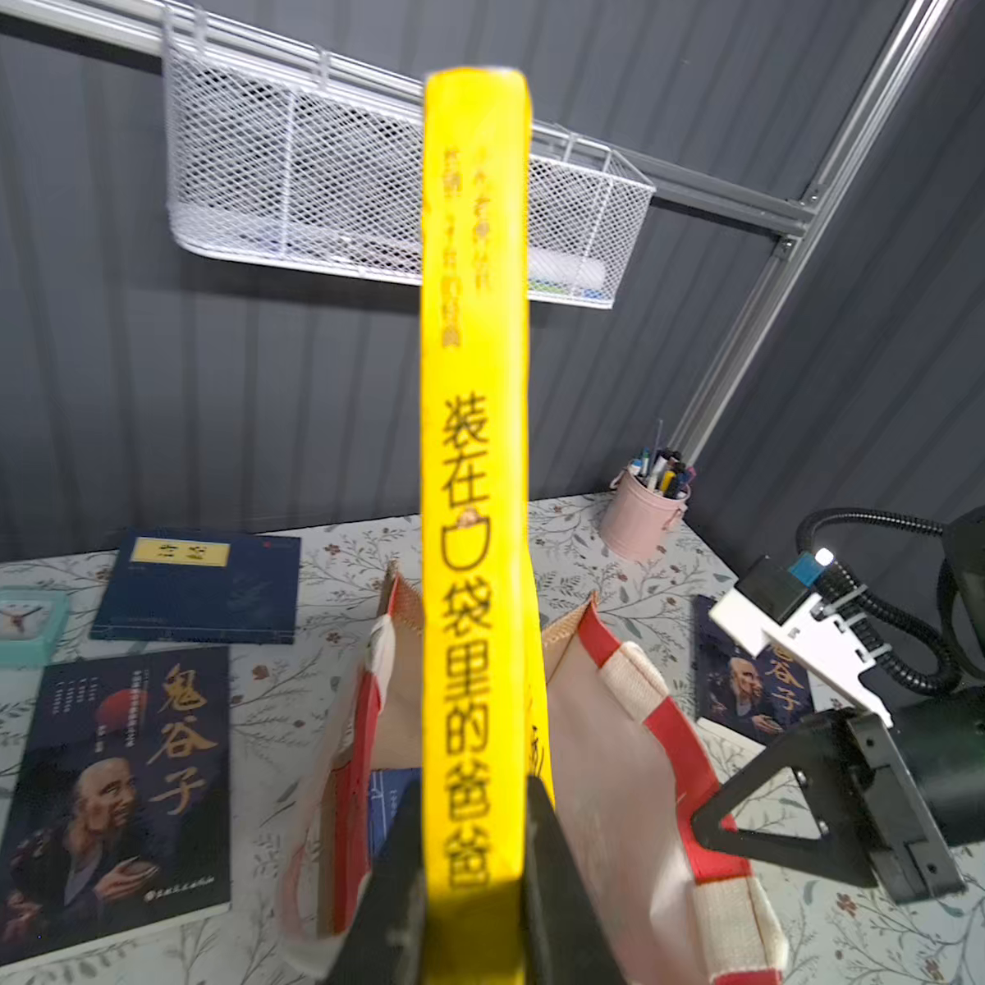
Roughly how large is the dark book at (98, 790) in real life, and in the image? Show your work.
True span ≈ 20.5 cm
Opposite edges: (97, 660), (100, 940)
Span in the image = √((100 − 97)² + (940 − 660)²) = 280 px
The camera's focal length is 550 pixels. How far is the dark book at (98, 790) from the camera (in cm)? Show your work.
Distance = focal length × true span / span in the image = 550 × 20.5 / 280 = 40.3 cm
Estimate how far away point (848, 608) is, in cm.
29.8
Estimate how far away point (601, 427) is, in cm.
86.3
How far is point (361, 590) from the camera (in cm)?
65.3
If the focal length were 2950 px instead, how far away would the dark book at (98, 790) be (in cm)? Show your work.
Distance = focal length × true span / span in the image = 2950 × 20.5 / 280 = 216.0 cm
